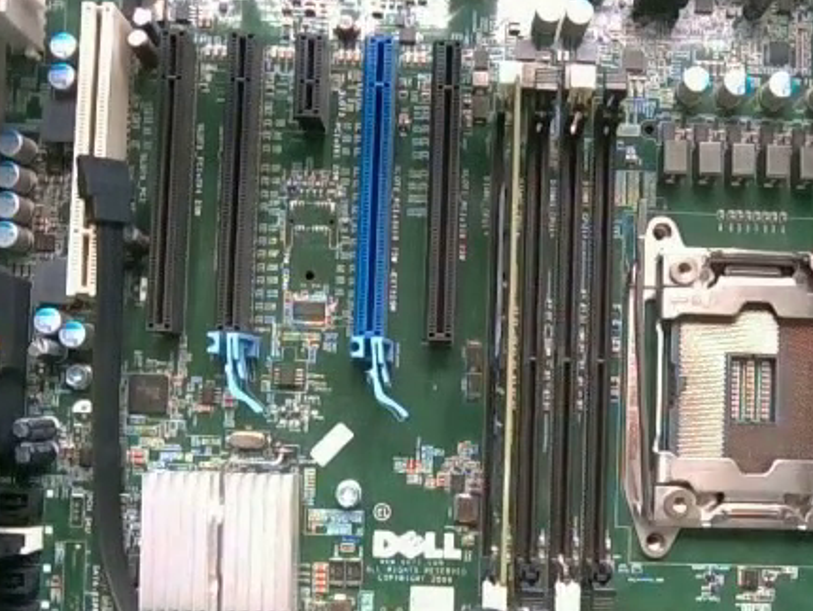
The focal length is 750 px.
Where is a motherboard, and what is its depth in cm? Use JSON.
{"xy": [507, 326], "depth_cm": 22.4}
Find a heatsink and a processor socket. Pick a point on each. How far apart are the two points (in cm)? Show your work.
Heatsink: pixel (218, 530), depth ~ 21.5 cm
Processor socket: pixel (747, 388), depth ~ 22.6 cm
Difference across the image ~ 16.3 cm
Depth difference = 22.6 - 21.5 = 1.1 cm
Total distance = sqrt(difference across the image**2 + depth difference**2) = sqrt(16.3**2 + 1.1**2) = 16.3 cm
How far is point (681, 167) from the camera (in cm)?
22.4
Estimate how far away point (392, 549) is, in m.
0.224
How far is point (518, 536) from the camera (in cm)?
22.2
